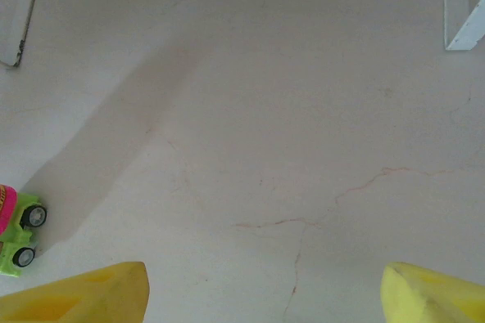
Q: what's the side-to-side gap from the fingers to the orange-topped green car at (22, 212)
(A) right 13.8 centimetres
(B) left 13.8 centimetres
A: B
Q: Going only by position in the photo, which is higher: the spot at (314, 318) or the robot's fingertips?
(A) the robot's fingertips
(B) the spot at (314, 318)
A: A
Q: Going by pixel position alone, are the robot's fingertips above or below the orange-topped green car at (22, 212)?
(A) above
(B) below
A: B
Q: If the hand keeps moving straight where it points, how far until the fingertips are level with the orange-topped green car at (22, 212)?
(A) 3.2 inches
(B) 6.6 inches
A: A
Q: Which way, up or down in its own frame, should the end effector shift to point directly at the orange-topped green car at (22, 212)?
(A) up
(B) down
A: B
